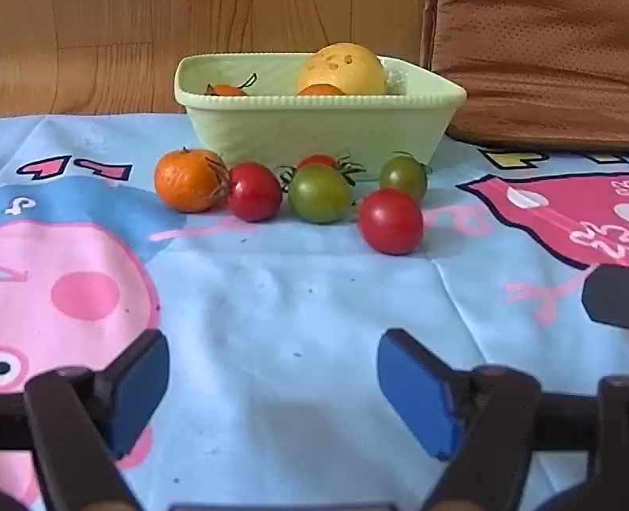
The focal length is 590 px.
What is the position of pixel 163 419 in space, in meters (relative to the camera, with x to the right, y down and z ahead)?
(-0.046, 0.052, 0.175)

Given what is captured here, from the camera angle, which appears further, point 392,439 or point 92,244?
point 92,244

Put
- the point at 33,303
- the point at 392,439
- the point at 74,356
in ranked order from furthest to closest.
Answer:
1. the point at 33,303
2. the point at 74,356
3. the point at 392,439

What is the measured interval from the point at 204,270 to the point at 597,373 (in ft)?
0.54

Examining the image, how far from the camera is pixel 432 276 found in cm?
25.3

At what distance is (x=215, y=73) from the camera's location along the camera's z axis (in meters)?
0.43

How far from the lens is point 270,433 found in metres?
0.17

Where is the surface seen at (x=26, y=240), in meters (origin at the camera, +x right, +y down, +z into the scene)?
(-0.139, -0.006, 0.261)

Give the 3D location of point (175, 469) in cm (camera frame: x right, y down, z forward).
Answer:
(-3.9, 6.2, 15.8)

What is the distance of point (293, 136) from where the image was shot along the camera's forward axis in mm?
314

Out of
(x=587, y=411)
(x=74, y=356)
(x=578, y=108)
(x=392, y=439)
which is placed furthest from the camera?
(x=578, y=108)

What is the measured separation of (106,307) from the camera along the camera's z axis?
0.725 ft

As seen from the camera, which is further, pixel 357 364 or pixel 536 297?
pixel 536 297

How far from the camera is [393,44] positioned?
0.51 m

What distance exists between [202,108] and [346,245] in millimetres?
105

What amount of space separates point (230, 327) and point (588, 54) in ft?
1.59

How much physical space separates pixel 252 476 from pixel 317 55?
33.6 centimetres

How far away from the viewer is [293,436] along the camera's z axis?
17.3 cm

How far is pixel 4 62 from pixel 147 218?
1.018 feet

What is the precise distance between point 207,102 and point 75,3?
0.846ft

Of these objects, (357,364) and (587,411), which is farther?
(357,364)

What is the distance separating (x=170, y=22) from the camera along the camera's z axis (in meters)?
0.47

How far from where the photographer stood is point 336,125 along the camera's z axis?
12.28 inches
